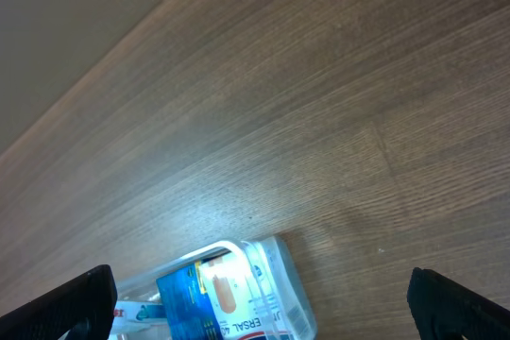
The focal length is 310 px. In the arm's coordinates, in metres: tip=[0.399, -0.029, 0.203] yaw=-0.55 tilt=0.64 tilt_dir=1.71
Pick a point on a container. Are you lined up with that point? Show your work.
Container: pixel (245, 268)
Spot straight below the gripper: (369, 218)
Error right in the picture ≈ -0.107 m
Error up in the picture ≈ -0.049 m
Picture right, in the arm's axes = (cos(yaw), sin(yaw)) = (cos(-0.55), sin(-0.55)) = (0.853, -0.523)
Picture up, in the arm's axes = (-sin(yaw), cos(yaw)) = (0.523, 0.853)
Move = error right × picture right + error up × picture up = -0.107 × (0.853, -0.523) + (-0.049) × (0.523, 0.853) = (-0.117, 0.014) m
New position = tip + move = (0.399, -0.029) + (-0.117, 0.014) = (0.282, -0.015) m
Distance to move = √((-0.117)² + 0.014²) = 0.118 m
Lined up (within 0.02 m)? 0.118 ≥ 0.02, so no
